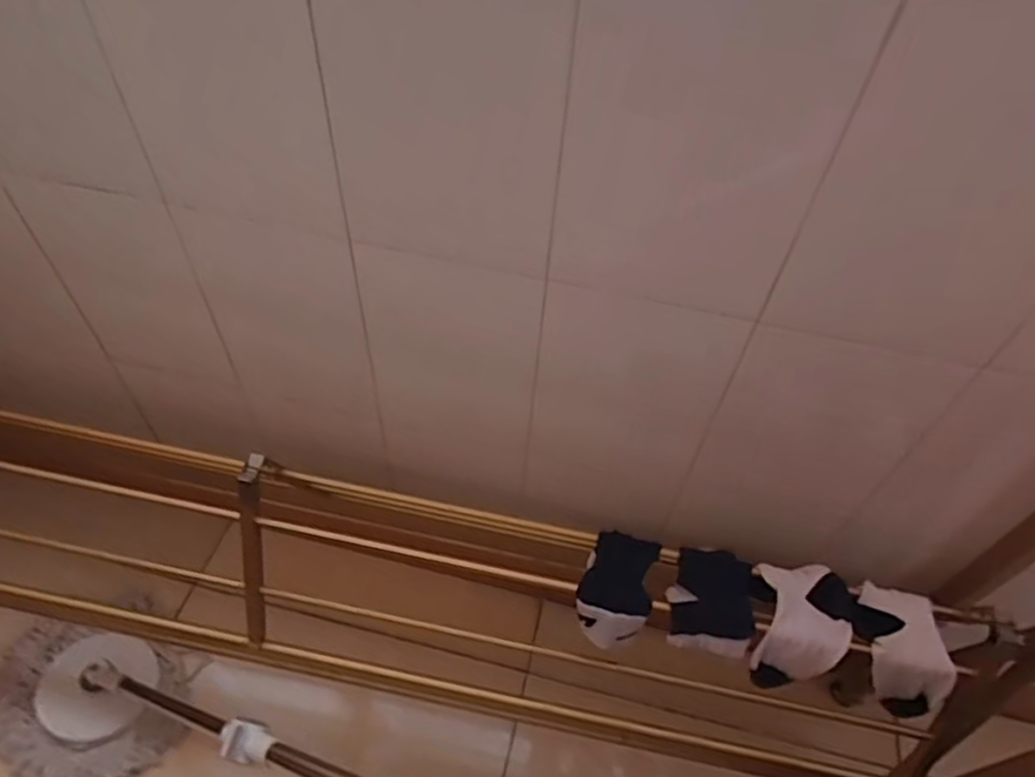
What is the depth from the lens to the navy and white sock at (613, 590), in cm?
75.2
